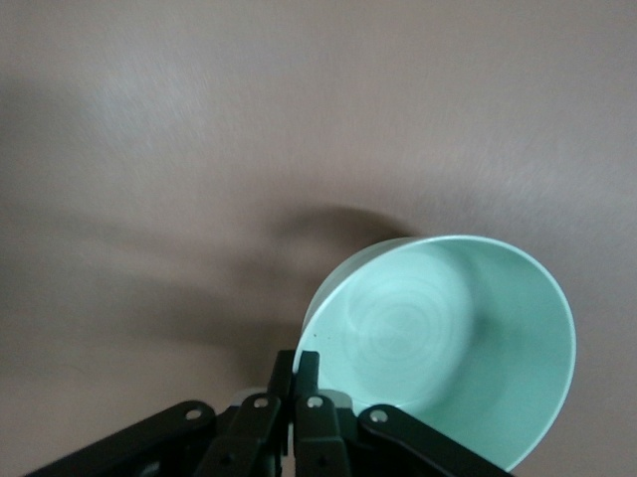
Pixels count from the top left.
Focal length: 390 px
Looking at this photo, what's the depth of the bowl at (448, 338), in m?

0.200 m

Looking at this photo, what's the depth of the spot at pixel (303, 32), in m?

0.173 m

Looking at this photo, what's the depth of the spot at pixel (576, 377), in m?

0.224 m

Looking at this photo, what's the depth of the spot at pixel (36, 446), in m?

0.204 m

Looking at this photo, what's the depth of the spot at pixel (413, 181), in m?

0.191 m

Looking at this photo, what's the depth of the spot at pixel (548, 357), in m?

0.166 m

